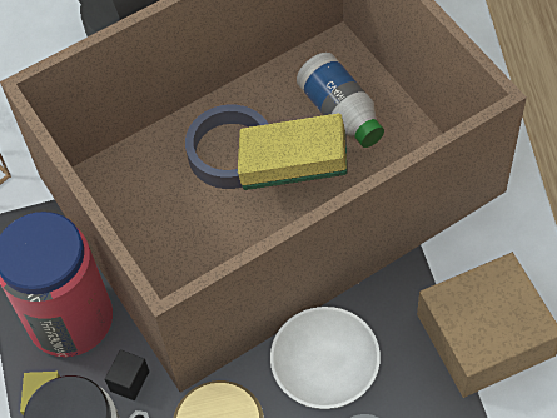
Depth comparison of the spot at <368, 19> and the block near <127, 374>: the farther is the spot at <368, 19>.
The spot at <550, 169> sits 2.05 meters from the camera.
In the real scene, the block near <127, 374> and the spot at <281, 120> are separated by 0.34 meters, point to point.
